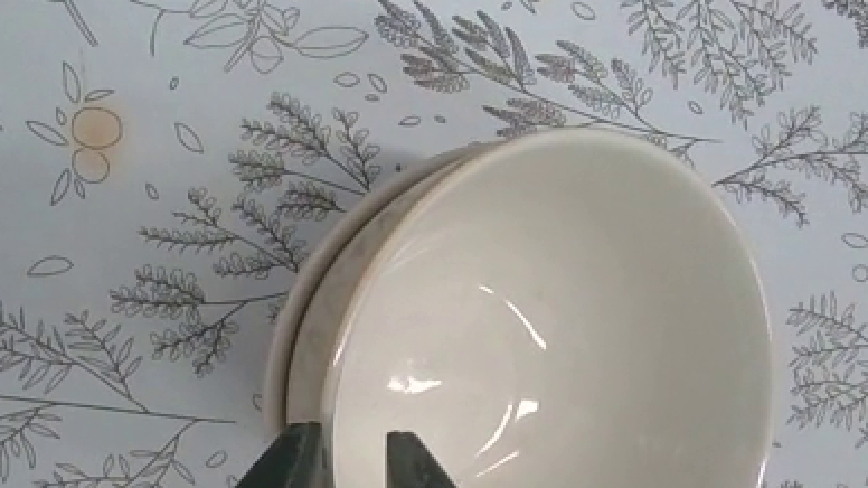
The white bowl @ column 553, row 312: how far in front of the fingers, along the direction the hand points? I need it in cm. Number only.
6.3
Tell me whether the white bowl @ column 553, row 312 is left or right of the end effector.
right
